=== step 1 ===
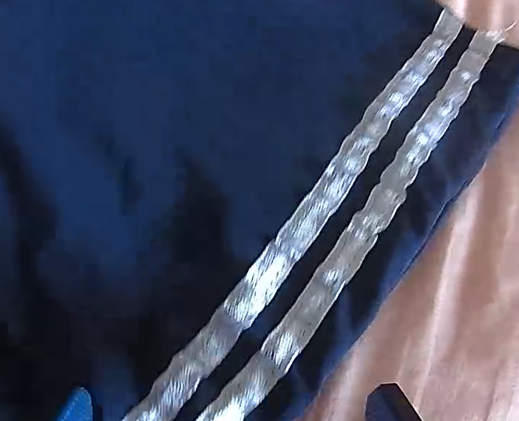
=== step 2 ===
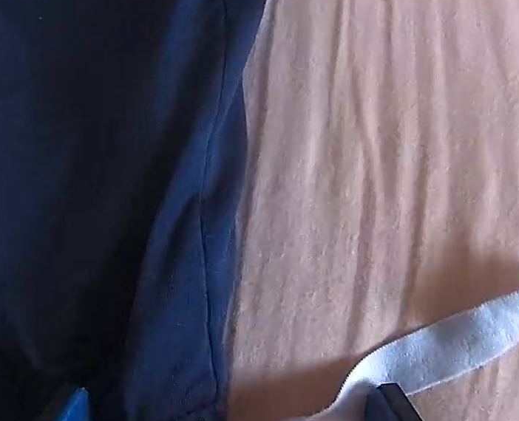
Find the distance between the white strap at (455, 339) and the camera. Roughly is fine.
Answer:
10 centimetres.
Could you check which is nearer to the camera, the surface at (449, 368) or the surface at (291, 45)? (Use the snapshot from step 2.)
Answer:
The surface at (449, 368).
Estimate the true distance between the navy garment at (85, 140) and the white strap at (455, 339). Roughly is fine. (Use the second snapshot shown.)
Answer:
13 centimetres.
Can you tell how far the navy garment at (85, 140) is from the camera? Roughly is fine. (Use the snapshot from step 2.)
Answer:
15 centimetres.
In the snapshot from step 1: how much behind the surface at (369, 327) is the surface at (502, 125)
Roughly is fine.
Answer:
2 centimetres.
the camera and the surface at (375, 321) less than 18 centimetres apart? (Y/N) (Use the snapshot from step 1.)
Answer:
Y.
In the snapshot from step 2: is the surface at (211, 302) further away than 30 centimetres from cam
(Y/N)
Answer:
N.
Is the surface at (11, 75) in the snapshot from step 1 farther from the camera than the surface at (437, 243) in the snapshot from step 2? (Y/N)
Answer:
Y.
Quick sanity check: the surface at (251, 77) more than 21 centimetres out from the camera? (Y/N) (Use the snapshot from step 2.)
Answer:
N.
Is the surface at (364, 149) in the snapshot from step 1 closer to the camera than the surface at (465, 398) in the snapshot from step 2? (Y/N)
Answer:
N.
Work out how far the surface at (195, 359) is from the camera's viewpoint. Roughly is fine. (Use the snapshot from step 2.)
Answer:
11 centimetres.
